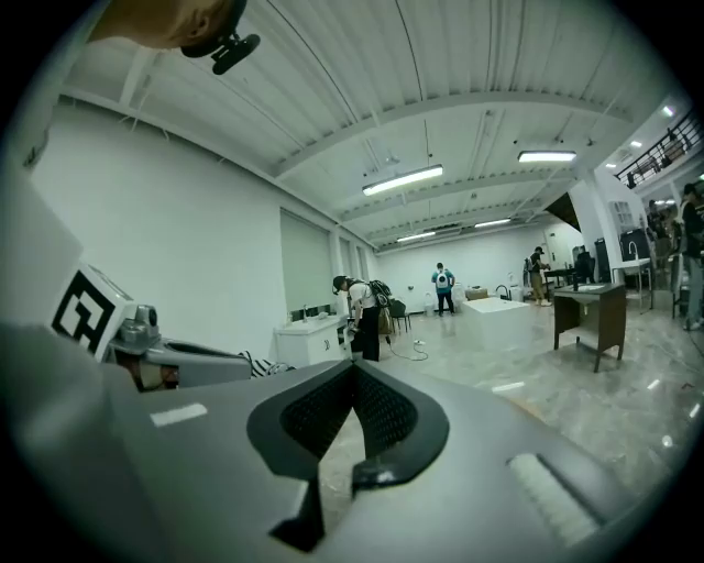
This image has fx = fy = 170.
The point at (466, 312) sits 9ft from the camera.
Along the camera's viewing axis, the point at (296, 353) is 5ft out.
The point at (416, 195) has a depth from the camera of 9ft.
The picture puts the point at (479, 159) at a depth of 6ft.
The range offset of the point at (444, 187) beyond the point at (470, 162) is 2ft.
